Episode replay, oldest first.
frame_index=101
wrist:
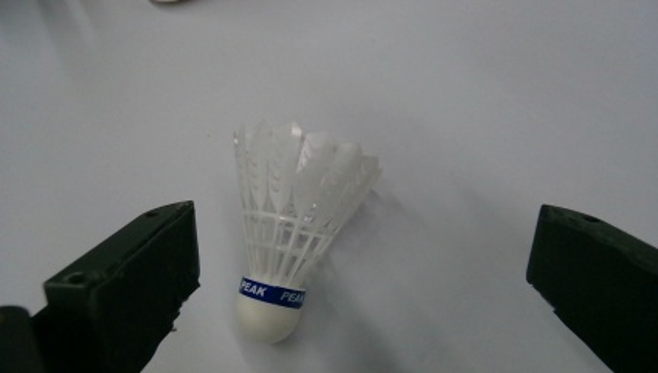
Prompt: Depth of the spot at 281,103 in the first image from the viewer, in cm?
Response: The distance from the camera to the spot at 281,103 in the first image is 20.5 cm.

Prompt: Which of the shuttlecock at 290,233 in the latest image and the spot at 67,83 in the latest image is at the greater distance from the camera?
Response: Depth comparison of the shuttlecock at 290,233 in the latest image and the spot at 67,83 in the latest image: the farther is the spot at 67,83 in the latest image.

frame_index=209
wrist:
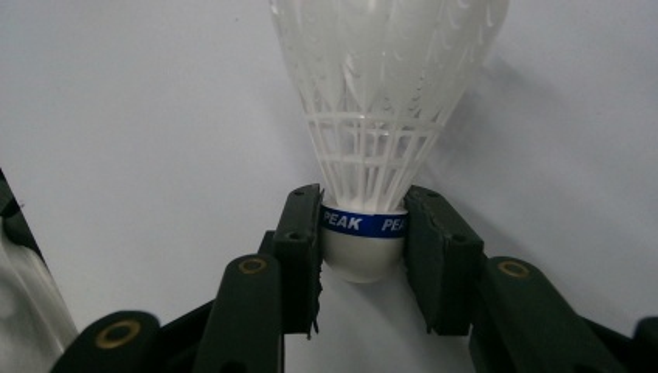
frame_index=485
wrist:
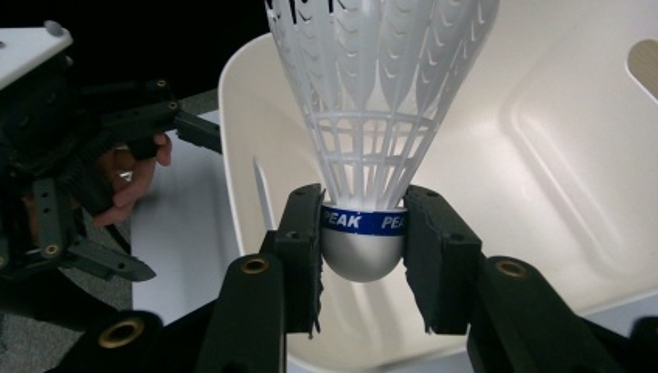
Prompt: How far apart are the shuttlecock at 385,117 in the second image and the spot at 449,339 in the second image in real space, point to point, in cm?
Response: From the shuttlecock at 385,117 in the second image to the spot at 449,339 in the second image it is 7.6 cm.

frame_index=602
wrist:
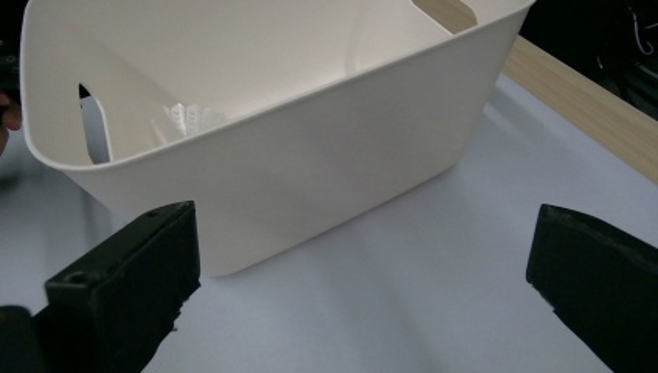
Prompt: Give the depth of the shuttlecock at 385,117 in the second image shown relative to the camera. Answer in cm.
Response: The camera is separated from the shuttlecock at 385,117 in the second image shown by 6.9 cm.

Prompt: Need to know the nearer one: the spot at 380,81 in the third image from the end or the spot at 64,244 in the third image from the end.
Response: Between the spot at 380,81 in the third image from the end and the spot at 64,244 in the third image from the end, the one more in the foreground is the spot at 380,81 in the third image from the end.

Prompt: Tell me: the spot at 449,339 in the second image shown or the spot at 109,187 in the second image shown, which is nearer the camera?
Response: Depth-wise, of the spot at 449,339 in the second image shown and the spot at 109,187 in the second image shown, the nearer is the spot at 449,339 in the second image shown.

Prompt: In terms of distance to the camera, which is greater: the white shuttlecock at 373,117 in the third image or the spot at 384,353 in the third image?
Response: Seen from the camera, of the white shuttlecock at 373,117 in the third image and the spot at 384,353 in the third image the further one is the spot at 384,353 in the third image.

